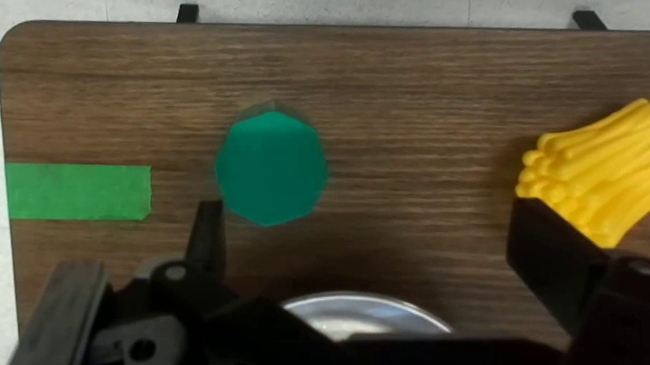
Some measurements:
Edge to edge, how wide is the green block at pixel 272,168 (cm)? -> Probably around 4 centimetres.
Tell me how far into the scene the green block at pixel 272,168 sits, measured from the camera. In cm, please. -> Estimated at 17 centimetres.
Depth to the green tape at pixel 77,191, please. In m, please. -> Looks like 0.22 metres.
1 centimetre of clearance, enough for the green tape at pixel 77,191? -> nope
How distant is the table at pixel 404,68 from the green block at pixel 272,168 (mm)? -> Looks like 79 millimetres.
